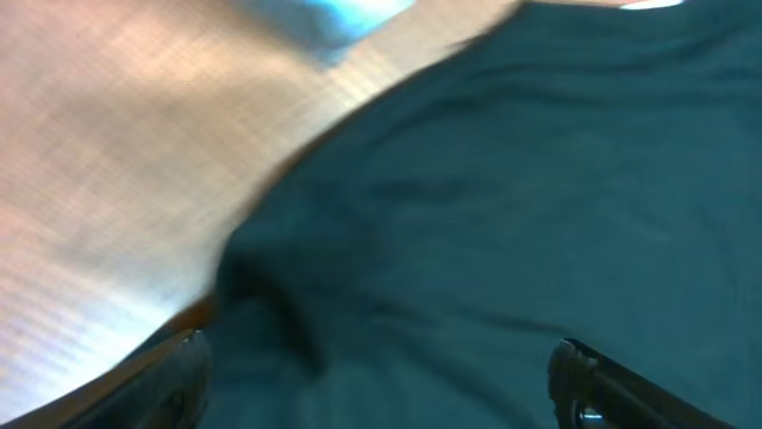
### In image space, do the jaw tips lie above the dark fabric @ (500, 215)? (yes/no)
No.

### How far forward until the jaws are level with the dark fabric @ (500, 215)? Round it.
13 centimeters or so.

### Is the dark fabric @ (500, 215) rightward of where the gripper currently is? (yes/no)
yes

